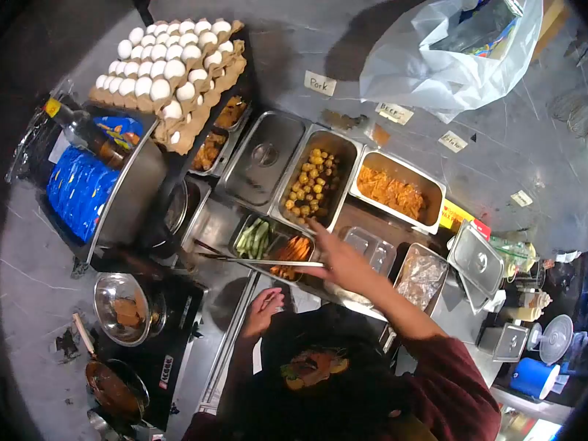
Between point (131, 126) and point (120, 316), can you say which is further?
point (120, 316)

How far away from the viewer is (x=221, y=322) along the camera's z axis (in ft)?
2.204

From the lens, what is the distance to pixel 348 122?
0.586 meters

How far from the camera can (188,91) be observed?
328mm

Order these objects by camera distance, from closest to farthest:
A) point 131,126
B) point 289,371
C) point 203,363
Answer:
1. point 131,126
2. point 289,371
3. point 203,363

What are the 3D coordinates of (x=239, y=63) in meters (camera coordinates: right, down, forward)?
(-0.134, -0.383, 0.440)

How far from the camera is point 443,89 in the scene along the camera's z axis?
17.0 centimetres

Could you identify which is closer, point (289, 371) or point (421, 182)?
point (289, 371)

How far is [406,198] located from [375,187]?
0.409ft

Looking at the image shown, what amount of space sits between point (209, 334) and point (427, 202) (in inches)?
34.68

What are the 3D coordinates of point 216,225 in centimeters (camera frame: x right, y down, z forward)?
(-26.7, 1.9, 74.1)

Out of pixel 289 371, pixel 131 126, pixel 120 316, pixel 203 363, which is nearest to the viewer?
pixel 131 126

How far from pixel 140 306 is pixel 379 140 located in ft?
2.861

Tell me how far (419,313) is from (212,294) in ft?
1.992

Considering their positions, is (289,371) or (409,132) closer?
(289,371)

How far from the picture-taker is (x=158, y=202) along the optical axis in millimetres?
384

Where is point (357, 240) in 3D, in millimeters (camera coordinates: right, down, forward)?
(196, 63, 680)

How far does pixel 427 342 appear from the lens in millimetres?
313

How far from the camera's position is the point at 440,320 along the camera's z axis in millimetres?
700

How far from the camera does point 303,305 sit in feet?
4.702

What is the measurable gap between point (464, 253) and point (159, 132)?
91.0 centimetres

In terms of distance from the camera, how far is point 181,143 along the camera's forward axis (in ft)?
1.278

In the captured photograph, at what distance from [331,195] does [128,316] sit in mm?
753
